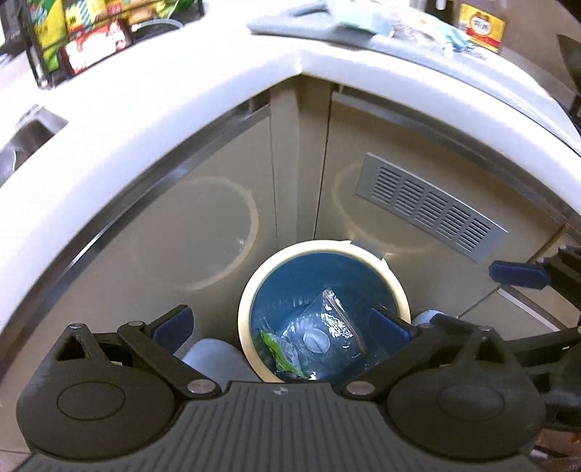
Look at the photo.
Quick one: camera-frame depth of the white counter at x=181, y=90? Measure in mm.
191 millimeters

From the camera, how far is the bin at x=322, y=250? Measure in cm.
48.9 centimeters

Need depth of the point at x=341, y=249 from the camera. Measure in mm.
484 millimeters

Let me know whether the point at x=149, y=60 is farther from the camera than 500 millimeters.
no

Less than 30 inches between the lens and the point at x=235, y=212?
yes

